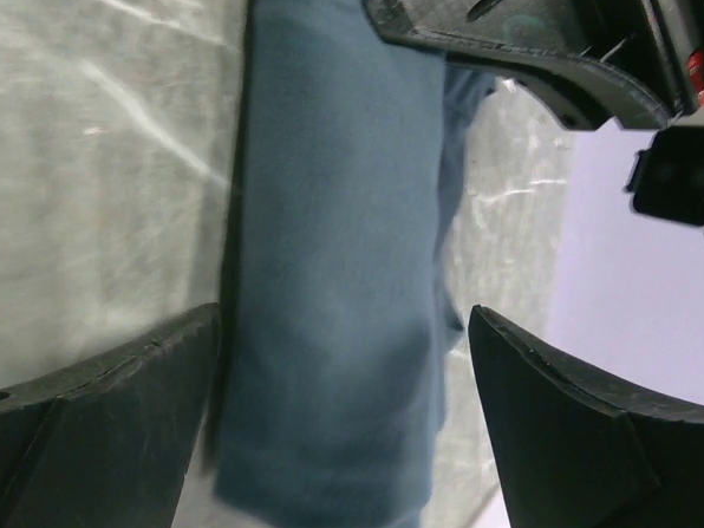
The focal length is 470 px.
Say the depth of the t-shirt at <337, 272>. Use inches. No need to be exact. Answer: 6 in
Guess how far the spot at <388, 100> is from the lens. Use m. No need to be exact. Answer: 0.15 m
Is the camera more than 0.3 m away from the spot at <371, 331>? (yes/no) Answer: no
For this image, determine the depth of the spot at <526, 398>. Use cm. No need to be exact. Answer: 10 cm
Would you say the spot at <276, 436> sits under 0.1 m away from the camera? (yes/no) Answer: no
